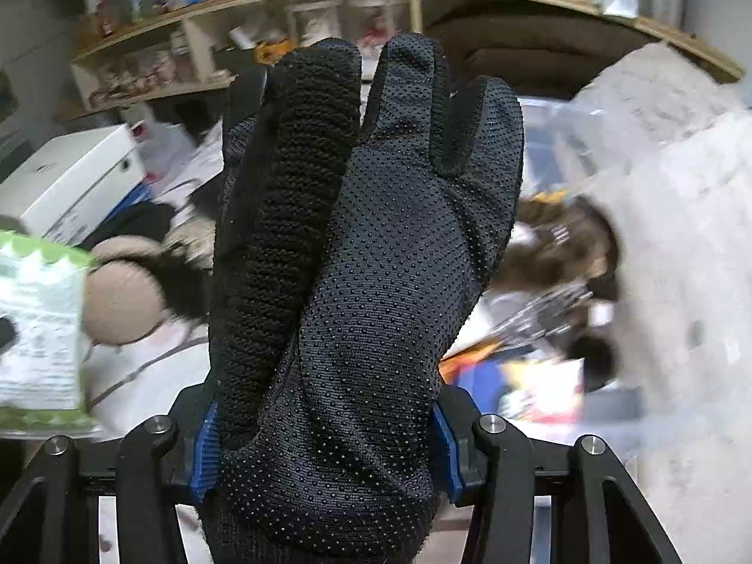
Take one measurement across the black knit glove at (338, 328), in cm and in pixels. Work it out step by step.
Physical span ≈ 6.1 cm
Opposite edges: (212, 319), (454, 337)
Apparent span = √((454 − 212)² + (337 − 319)²) = 243 px
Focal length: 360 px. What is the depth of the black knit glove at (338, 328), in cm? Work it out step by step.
Depth = focal length × physical span / apparent span = 360 × 6.1 / 243 = 9.0 cm
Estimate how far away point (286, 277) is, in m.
0.082
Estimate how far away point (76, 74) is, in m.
1.136
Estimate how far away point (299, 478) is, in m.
0.070
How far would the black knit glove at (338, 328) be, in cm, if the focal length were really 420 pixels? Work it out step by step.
Depth = focal length × physical span / apparent span = 420 × 6.1 / 243 = 10.5 cm
